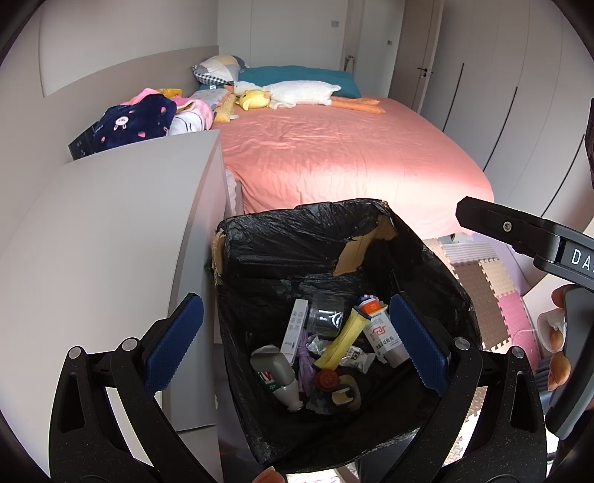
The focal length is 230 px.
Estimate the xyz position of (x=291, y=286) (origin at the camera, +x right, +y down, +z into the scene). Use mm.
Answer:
(-14, 107, 487)

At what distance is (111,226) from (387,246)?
47.1cm

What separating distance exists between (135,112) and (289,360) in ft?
2.39

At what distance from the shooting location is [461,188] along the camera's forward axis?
0.95m

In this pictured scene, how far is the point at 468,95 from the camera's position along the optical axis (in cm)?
146.1

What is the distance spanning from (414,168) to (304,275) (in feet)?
2.61

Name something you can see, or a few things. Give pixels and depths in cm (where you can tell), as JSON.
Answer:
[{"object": "black bag", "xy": [281, 245], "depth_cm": 41.4}, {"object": "clear plastic cup", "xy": [327, 316]}, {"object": "white cabinet", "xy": [111, 230], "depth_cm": 22.0}, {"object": "slim white box", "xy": [294, 327], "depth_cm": 41.4}, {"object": "yellow wrapper", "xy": [345, 341], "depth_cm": 39.6}, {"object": "grey-white bottle", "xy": [276, 371], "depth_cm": 33.9}]

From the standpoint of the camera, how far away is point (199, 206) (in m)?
0.29

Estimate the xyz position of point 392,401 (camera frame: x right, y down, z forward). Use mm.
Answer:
(167, 291, 303)

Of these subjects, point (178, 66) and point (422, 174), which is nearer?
point (422, 174)

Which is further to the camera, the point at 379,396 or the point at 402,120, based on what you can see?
the point at 402,120

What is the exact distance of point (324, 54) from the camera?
2.22 meters

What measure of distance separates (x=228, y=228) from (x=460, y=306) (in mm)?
388

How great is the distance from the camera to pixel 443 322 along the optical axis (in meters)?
0.30

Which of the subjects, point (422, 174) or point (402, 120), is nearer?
point (422, 174)

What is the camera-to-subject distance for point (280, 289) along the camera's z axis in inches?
18.41

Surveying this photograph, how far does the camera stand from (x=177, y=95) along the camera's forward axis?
75.3 centimetres

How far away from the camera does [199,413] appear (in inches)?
6.95
